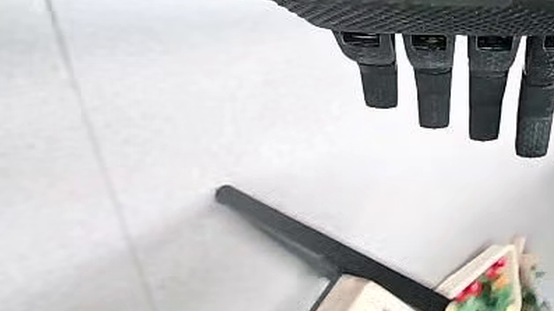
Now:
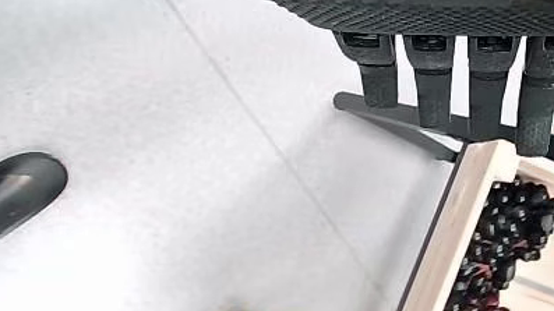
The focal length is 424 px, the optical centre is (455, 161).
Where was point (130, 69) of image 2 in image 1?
out of view
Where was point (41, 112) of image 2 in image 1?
out of view
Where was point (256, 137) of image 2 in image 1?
[106, 215]
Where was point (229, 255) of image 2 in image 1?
out of view
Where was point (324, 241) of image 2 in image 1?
out of view
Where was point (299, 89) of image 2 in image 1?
[180, 174]
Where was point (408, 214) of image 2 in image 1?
out of view
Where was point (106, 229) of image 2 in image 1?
out of view
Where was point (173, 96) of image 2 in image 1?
[23, 151]
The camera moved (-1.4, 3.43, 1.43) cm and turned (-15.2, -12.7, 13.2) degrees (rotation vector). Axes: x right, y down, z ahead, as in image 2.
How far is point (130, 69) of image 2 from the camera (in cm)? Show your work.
Same point in image 1: out of view, so can't triangulate
Depth by eye: about 51.9 cm
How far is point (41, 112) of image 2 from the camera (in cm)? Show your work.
Same point in image 1: out of view, so can't triangulate
Depth by eye: about 47.2 cm
